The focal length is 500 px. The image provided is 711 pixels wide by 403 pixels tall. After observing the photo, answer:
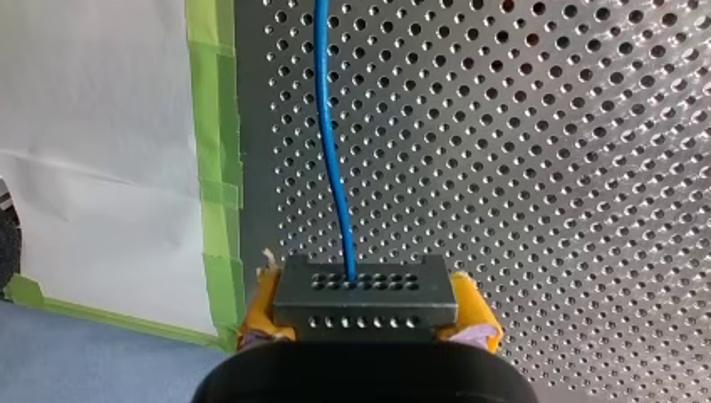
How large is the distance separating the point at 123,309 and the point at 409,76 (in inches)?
18.16

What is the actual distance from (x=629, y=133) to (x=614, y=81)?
4.3 centimetres

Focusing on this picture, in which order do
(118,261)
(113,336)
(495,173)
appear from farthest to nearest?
(113,336), (118,261), (495,173)

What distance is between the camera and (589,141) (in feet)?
1.229

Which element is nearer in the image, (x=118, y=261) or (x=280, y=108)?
(x=280, y=108)

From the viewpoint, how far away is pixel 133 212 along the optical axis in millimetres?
529

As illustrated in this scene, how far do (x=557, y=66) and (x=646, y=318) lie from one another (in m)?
0.244

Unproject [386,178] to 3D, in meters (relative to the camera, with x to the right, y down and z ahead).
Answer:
(0.025, -0.031, 0.430)

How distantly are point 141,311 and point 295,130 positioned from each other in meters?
0.338

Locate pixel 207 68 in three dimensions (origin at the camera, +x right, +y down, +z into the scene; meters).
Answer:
(-0.123, -0.120, 0.412)

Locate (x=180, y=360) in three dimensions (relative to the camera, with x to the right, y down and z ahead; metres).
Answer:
(-0.235, 0.191, 0.670)

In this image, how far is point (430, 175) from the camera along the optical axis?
0.420 meters

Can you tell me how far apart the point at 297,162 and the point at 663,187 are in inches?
11.41

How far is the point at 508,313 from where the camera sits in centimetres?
48.4

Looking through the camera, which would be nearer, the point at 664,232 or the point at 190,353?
the point at 664,232

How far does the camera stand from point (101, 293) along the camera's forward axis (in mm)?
614

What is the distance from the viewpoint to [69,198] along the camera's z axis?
55.5 centimetres

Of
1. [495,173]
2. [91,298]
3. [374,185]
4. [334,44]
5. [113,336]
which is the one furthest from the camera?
[113,336]

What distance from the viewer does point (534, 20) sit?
0.340 metres

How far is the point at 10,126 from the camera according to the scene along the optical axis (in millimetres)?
526

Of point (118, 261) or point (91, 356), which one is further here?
point (91, 356)

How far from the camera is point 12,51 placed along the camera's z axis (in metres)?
0.464

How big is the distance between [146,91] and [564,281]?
0.403m
